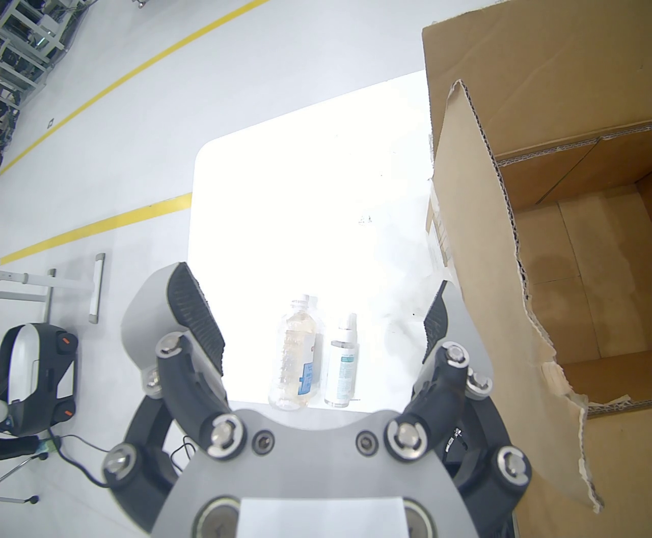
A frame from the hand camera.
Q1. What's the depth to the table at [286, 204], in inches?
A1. Looks like 18.0in.

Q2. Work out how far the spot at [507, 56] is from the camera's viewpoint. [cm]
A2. Around 17.0cm.

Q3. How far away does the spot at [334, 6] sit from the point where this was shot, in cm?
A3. I'd estimate 120.0cm.

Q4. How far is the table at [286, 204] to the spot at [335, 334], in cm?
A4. About 25.2cm, straight-line.

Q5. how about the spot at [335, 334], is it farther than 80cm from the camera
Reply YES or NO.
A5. NO

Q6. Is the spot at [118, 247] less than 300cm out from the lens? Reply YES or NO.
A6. YES

